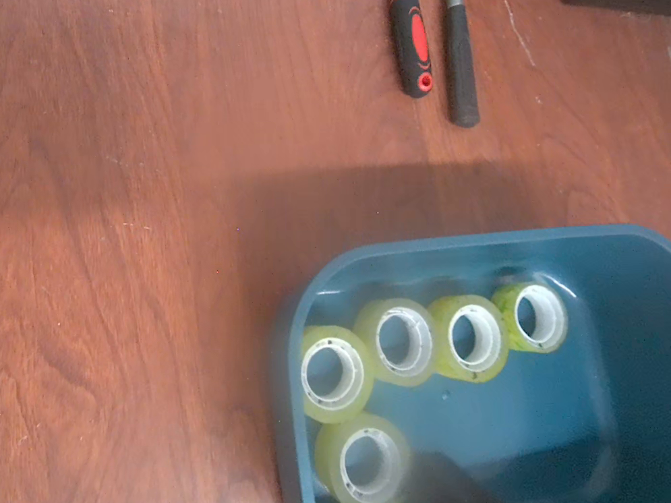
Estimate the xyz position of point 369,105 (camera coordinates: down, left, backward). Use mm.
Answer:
(-93, -20, -320)

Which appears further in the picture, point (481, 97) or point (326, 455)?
point (481, 97)

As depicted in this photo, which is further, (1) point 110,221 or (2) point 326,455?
(2) point 326,455

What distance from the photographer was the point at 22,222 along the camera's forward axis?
0.214m

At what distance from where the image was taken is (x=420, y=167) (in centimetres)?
33.1

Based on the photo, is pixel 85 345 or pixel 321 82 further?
pixel 321 82

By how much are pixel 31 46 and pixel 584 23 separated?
16.18 inches

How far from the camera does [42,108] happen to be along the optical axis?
0.223 metres

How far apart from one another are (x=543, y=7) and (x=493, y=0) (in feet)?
0.144

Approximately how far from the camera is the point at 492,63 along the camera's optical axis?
37.0 centimetres

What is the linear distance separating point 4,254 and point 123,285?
6.6 centimetres

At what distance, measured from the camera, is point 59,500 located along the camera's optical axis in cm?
21.2

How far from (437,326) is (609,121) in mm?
222

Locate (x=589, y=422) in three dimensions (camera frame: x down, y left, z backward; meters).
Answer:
(0.099, -0.151, -0.356)

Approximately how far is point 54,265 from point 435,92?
0.903 ft

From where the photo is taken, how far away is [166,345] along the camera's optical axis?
24.4 cm

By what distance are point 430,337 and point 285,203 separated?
111 millimetres

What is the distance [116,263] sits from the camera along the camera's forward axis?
23.5 centimetres

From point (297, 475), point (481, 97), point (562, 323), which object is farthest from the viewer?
point (481, 97)

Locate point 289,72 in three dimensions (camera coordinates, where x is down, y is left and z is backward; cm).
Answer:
(-11.1, 3.1, -29.7)

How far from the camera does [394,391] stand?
29.9cm

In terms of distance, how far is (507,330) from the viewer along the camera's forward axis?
31.8 cm

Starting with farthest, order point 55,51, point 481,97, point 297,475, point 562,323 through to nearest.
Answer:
point 481,97
point 562,323
point 55,51
point 297,475
